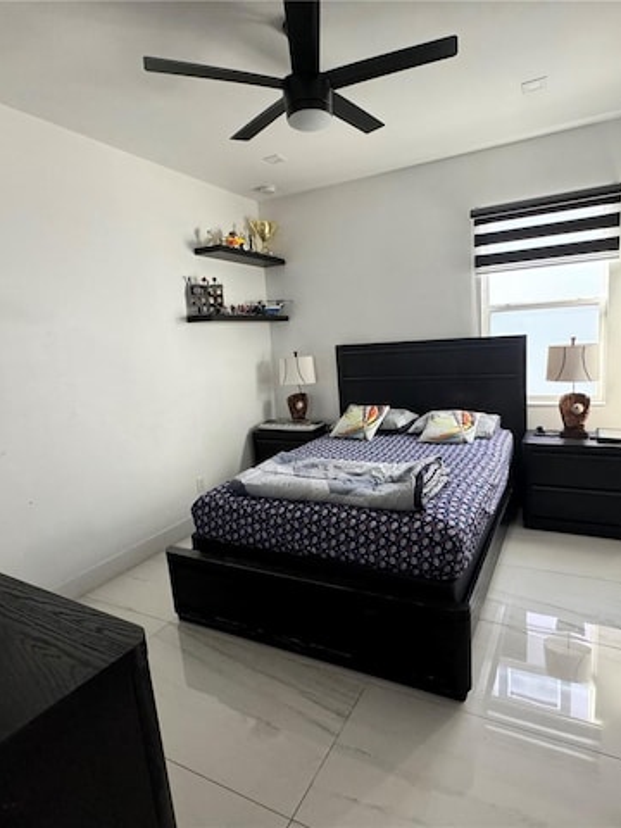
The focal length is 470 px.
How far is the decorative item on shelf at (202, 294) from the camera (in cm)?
349.4
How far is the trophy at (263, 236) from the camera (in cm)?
398.2
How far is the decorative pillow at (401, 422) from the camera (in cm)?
356.4
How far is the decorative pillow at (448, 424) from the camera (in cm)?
322.7
